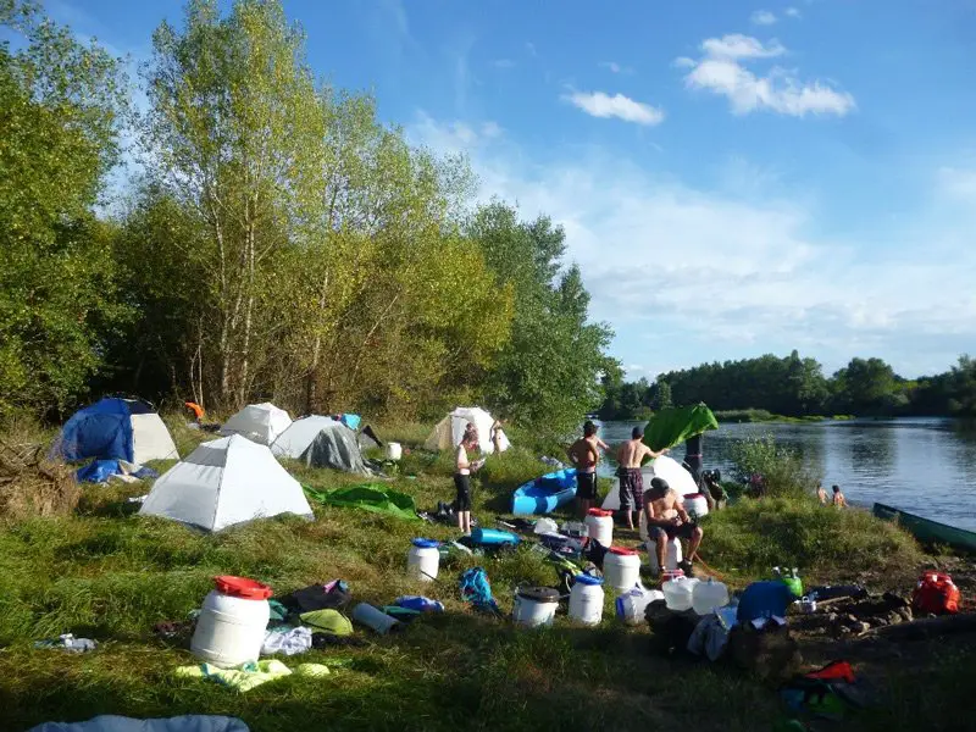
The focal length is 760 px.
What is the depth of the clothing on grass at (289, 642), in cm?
524.8
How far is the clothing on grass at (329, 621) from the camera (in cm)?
563.7
